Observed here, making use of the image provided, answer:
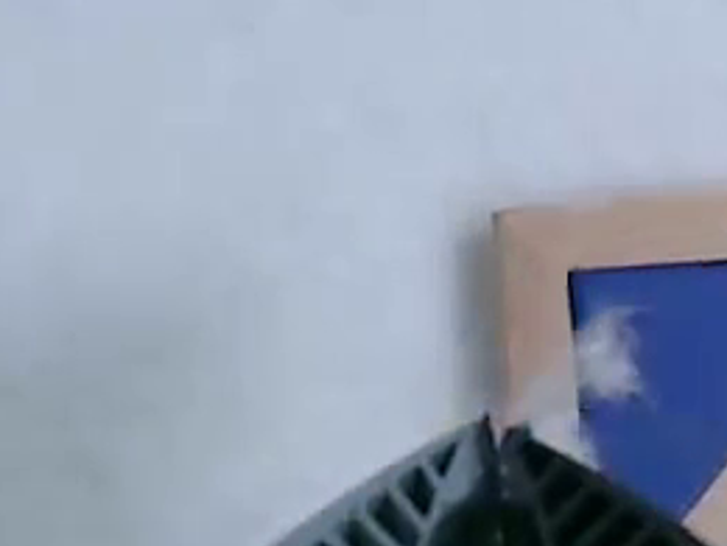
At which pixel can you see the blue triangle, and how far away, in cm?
[714,343], 16.5 cm

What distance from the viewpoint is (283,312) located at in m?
0.17

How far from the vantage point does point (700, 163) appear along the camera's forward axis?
6.92 inches

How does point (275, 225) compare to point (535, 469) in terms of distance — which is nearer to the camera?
point (535, 469)

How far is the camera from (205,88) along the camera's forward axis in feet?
0.58

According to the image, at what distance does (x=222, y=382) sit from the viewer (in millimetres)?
172

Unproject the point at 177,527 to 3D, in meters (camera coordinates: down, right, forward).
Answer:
(0.032, -0.023, 0.169)

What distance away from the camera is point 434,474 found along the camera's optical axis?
0.393ft

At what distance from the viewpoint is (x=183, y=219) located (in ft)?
0.58

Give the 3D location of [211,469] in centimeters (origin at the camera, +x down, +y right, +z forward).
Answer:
(2.5, -1.9, 17.0)

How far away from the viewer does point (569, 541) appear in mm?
111

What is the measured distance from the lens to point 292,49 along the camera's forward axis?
17.9cm

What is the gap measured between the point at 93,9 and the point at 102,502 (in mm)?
66

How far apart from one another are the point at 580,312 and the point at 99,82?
0.07 m

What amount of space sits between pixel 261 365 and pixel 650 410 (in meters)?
0.05

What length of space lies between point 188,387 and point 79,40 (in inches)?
1.96

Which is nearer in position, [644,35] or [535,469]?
[535,469]
